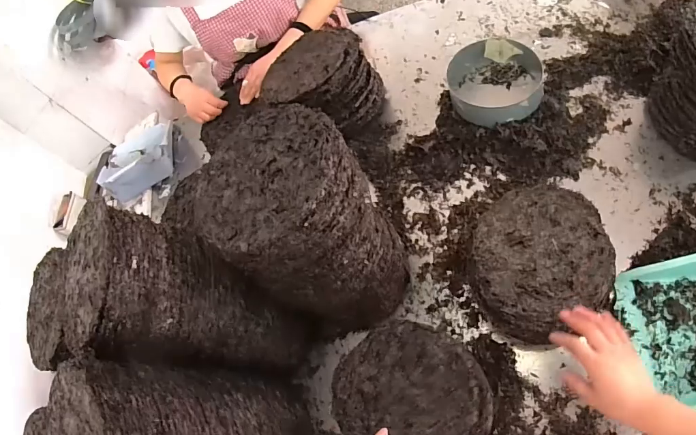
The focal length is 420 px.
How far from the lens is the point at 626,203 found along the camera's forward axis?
633 mm

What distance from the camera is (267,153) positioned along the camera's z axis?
50.4 centimetres

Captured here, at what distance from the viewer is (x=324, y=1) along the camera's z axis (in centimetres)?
97.2

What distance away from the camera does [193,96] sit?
988 millimetres

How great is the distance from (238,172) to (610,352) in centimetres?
48.5

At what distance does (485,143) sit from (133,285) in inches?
25.36

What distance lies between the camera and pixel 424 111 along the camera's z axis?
2.816 feet

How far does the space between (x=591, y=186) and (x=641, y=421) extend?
1.563ft

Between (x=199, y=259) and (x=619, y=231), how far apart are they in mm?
686

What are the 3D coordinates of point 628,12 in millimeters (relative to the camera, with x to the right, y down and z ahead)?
(628, -549, 774)

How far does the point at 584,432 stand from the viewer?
1.696ft

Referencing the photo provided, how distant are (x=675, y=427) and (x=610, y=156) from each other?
547mm

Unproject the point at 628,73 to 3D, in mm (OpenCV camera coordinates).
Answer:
(562, -339, 710)

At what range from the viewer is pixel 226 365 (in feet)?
1.978

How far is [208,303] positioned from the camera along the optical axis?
561 mm

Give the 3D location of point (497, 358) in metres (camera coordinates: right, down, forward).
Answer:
(0.236, 0.227, 0.614)

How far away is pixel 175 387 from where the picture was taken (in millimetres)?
468
